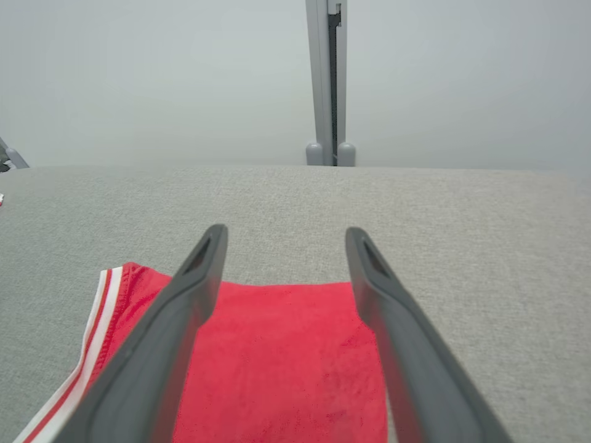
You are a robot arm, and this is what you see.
### Please report the distance between the lens and the garment at (285, 363). In meters, please. Number only.
0.207

### Between the garment at (285, 363) and pixel (87, 213), what's the distance, in meters? Number only.
0.328

### Which is the more distant of pixel (65, 184) and pixel (550, 282)?
pixel (65, 184)

### Measure the straight-line distance from pixel (517, 29) to pixel (553, 53). In meters, please. Number only.
0.072

